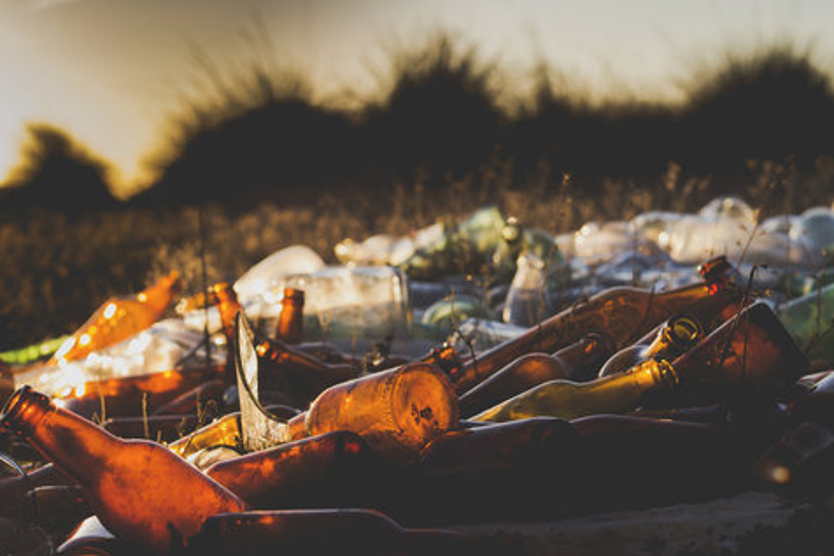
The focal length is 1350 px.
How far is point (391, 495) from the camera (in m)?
0.840
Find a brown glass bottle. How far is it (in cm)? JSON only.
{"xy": [612, 320], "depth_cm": 112.3}
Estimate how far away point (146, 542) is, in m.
0.822
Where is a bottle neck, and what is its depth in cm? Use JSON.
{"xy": [58, 434], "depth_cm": 85.5}
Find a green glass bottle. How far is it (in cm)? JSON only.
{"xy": [586, 395], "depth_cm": 91.6}
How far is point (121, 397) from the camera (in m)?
1.251
